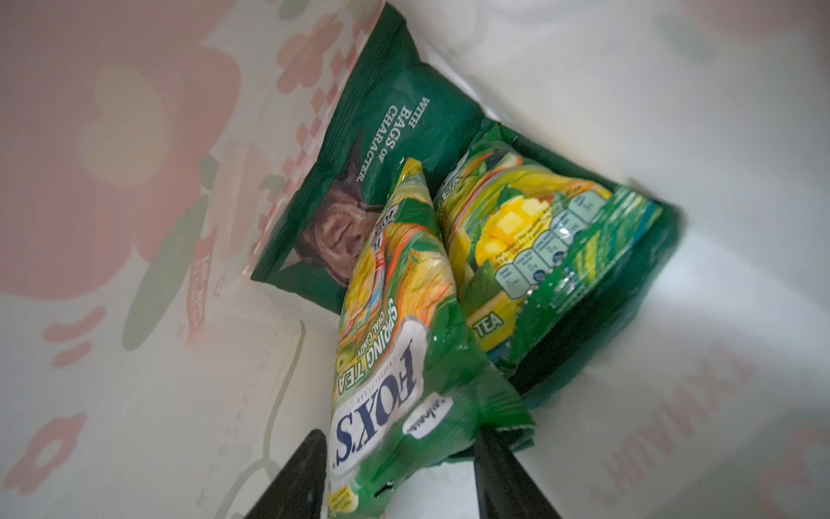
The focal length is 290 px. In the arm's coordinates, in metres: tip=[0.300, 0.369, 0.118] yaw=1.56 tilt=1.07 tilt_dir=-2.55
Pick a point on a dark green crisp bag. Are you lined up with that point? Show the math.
Dark green crisp bag: pixel (402, 114)
Where the gripper would land, going straight down: (435, 438)
Gap right in the picture ≈ -0.028 m
Gap up in the picture ≈ 0.178 m
Picture right, in the arm's axes = (cos(yaw), sin(yaw)) = (cos(1.56), sin(1.56)) = (0.011, 1.000)
Picture up, in the arm's axes = (-sin(yaw), cos(yaw)) = (-1.000, 0.011)
Move = gap right × picture right + gap up × picture up = -0.028 × (0.011, 1.000) + 0.178 × (-1.000, 0.011) = (-0.178, -0.026) m
Target = tip + move = (0.300, 0.369) + (-0.178, -0.026) = (0.122, 0.343) m
Distance to move = √((-0.178)² + (-0.026)²) = 0.180 m
Lined up (within 0.02 m)? 0.180 ≥ 0.02, so no
